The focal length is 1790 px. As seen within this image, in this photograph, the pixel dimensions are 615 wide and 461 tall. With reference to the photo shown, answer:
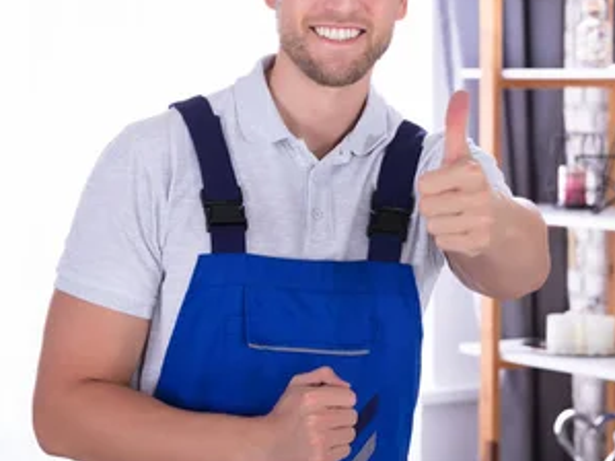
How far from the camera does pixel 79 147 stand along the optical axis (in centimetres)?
430

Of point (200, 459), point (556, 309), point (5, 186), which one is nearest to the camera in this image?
point (200, 459)

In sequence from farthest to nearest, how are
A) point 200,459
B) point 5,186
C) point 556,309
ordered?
point 556,309, point 5,186, point 200,459

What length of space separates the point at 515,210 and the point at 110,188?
457 millimetres

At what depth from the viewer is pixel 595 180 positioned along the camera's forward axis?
4504mm

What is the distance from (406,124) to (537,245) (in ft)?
0.80

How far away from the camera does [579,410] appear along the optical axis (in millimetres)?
5221

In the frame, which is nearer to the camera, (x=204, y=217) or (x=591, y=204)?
(x=204, y=217)

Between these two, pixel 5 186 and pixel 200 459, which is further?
pixel 5 186

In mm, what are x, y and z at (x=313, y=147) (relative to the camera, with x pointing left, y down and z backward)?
(-7, -100, -2157)

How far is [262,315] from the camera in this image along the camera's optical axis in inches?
81.0

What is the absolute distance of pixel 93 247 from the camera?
6.52 ft

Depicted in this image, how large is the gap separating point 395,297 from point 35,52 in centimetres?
226

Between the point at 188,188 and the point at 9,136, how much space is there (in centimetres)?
224

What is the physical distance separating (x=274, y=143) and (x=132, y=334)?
0.28m

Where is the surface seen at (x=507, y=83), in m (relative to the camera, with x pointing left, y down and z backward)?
(-0.52, -0.38, -4.64)

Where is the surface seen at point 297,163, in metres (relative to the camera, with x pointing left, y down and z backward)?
(0.01, -0.08, -2.12)

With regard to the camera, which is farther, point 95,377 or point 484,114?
point 484,114

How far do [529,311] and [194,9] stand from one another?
1288 millimetres

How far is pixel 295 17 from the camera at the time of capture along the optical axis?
2033 millimetres

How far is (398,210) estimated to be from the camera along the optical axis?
212cm

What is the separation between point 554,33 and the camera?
4928mm

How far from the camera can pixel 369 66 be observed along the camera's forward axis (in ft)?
6.75
